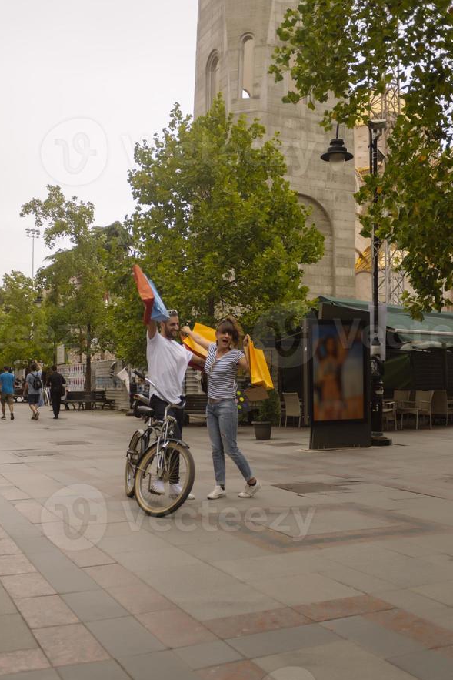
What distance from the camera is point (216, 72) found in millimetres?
33305

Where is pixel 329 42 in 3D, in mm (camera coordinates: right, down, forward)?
(1416, -4081, 10508)

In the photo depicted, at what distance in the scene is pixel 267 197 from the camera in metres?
20.8

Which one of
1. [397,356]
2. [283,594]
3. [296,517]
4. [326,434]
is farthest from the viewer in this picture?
[397,356]

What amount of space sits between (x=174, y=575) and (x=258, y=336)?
16.1 m

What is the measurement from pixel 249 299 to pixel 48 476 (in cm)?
1156

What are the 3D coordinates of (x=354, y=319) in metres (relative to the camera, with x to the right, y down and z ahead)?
(2.38, -0.37, 14.11)

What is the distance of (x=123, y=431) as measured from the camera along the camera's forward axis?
18754mm

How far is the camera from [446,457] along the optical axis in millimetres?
12697

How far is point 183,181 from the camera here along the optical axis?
21.2 metres

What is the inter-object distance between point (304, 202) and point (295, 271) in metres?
12.5

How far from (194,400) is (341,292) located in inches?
515

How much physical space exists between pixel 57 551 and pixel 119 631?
183 centimetres

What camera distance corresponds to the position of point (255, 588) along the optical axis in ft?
15.5

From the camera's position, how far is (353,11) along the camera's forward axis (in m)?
10.2

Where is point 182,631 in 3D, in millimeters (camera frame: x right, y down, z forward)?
(-227, 1505, 3916)

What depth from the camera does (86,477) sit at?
976cm

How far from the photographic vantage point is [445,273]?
1101 centimetres

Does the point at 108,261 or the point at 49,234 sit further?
the point at 49,234

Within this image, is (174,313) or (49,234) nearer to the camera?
(174,313)

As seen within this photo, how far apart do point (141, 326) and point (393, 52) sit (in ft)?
39.9

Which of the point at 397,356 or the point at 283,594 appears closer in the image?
the point at 283,594

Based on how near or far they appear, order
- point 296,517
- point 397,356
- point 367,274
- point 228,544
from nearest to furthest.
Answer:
1. point 228,544
2. point 296,517
3. point 397,356
4. point 367,274
